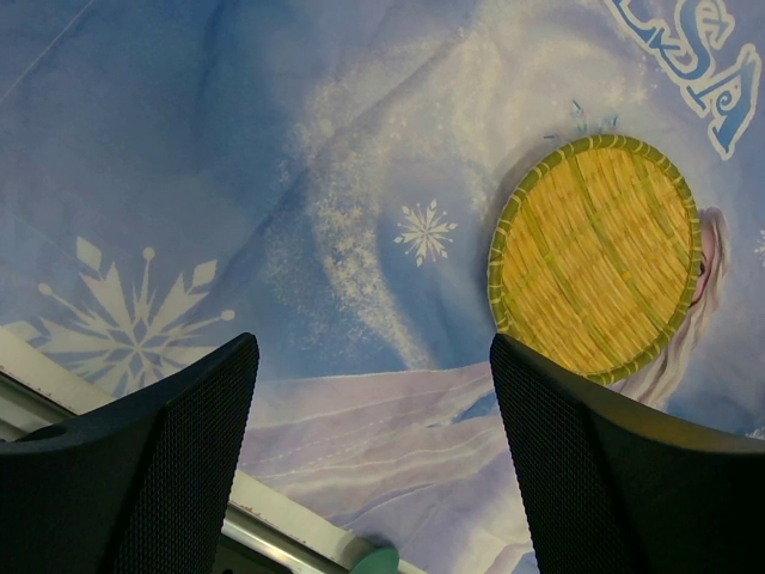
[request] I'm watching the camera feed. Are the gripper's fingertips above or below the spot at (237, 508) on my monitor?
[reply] Above.
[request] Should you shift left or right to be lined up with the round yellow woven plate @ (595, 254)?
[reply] Right.
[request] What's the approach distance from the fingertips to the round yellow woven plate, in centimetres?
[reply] 15.1cm.
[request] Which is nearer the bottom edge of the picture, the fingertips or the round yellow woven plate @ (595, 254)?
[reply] The fingertips.
